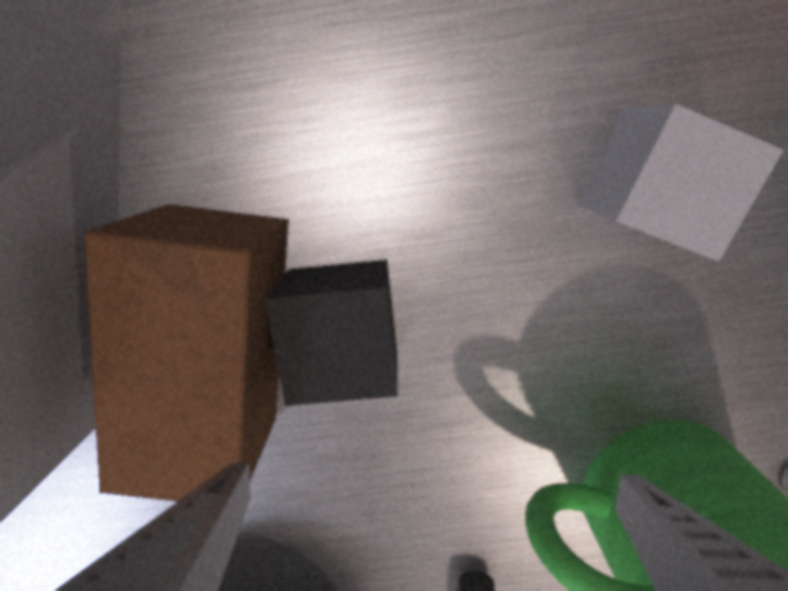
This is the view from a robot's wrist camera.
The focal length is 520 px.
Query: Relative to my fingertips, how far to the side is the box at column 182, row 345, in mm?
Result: Left: 66mm.
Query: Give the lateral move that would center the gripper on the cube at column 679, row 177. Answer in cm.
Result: Right: 7.2cm.
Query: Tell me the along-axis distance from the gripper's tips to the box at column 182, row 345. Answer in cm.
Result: 3.7cm.
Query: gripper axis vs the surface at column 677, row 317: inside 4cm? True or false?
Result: False.
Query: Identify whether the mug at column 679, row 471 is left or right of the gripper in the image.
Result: Right.
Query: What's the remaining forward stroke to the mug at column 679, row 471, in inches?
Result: 2.5in.
